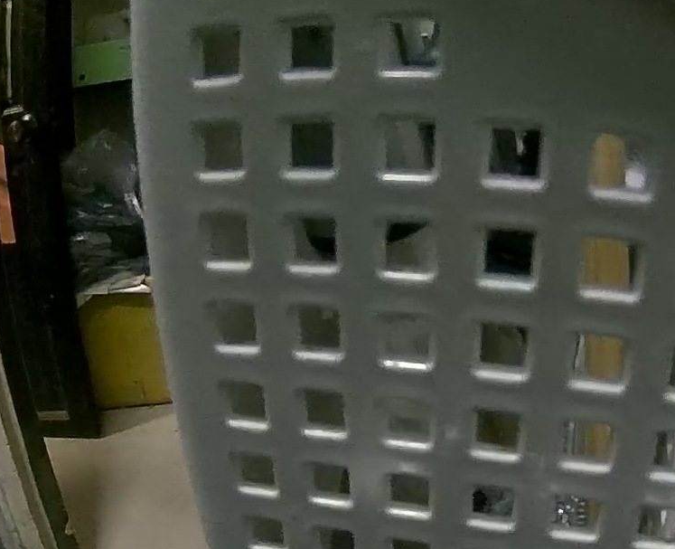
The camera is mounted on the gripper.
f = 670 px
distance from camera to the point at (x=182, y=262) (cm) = 7.7
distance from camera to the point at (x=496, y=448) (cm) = 7.1
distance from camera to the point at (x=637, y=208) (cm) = 6.0
